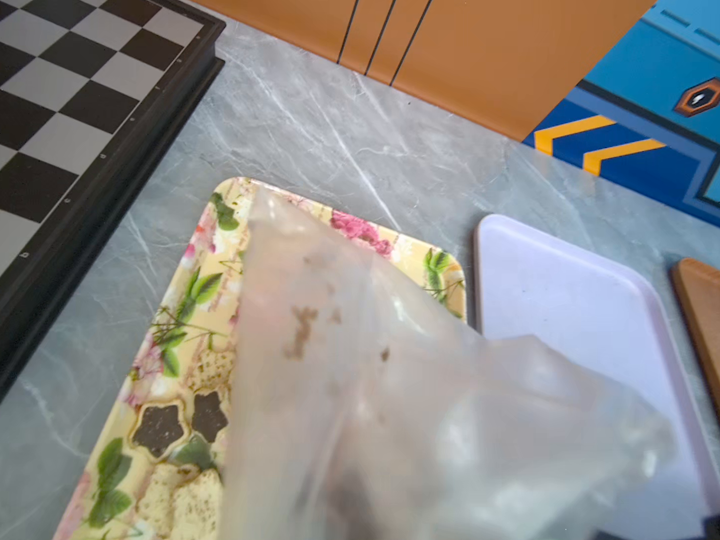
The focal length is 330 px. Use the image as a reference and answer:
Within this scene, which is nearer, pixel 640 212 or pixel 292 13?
pixel 292 13

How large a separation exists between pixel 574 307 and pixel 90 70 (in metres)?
0.450

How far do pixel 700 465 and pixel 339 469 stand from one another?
329 mm

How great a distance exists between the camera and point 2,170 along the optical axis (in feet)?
0.559

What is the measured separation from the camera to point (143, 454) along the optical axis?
0.171m

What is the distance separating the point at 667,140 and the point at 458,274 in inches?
15.54

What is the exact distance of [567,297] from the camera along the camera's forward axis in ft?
1.140

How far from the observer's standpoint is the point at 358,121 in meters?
0.354

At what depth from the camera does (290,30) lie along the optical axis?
0.386 m

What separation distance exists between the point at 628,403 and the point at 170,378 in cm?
36.8

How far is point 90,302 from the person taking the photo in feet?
0.633

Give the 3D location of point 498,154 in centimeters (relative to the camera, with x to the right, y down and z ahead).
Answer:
(16.7, -13.3, 42.1)

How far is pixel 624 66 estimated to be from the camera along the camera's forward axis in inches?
15.53

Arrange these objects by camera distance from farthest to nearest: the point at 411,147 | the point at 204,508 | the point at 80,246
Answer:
the point at 411,147
the point at 80,246
the point at 204,508

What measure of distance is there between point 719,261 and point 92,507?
28.08 inches

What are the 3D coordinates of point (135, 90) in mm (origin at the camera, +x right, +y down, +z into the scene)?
(-163, -121, 224)

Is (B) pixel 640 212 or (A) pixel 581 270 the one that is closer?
(A) pixel 581 270

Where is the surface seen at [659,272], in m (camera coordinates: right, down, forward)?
(0.356, 0.002, 0.432)

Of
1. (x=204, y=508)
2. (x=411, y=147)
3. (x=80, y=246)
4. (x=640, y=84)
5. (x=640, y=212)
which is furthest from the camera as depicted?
(x=640, y=212)

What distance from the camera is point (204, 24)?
27.7cm

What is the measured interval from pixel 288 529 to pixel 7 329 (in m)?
0.167

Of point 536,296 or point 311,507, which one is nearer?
point 311,507

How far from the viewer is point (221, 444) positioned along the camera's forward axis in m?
0.187
